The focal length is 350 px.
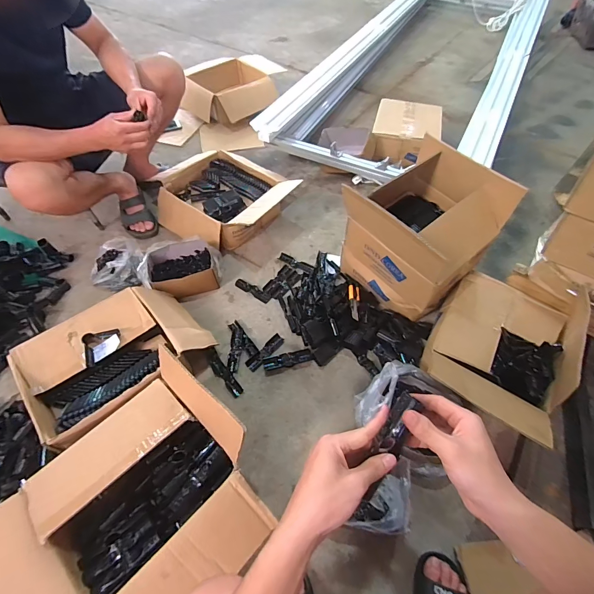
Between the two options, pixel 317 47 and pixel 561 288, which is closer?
pixel 561 288

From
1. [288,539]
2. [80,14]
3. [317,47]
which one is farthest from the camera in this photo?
[317,47]

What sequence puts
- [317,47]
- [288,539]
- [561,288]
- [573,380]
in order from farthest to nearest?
[317,47], [561,288], [573,380], [288,539]

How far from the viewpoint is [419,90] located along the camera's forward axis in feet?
6.129

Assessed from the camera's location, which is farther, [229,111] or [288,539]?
[229,111]

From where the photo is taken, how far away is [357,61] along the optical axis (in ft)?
5.700

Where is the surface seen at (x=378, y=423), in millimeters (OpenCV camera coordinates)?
(96, 149, 403)

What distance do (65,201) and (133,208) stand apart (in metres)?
0.291

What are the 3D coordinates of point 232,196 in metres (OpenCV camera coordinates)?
(-0.227, -0.359, 1.249)

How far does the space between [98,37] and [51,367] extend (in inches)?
38.86

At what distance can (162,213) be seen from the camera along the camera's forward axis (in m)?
1.244

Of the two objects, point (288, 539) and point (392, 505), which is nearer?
point (288, 539)

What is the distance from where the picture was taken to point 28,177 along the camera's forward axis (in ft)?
2.969

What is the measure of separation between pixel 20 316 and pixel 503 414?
126.6cm

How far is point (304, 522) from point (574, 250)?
840mm

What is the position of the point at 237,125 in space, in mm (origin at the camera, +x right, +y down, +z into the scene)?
(-284, -822, 1675)

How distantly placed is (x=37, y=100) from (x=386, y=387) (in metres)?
1.265

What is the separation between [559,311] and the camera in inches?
34.80

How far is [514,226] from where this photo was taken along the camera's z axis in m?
1.353

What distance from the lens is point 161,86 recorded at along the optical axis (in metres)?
1.162

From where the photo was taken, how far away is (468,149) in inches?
47.49

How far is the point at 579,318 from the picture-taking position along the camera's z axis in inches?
30.55

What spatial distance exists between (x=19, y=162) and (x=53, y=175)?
0.106 meters
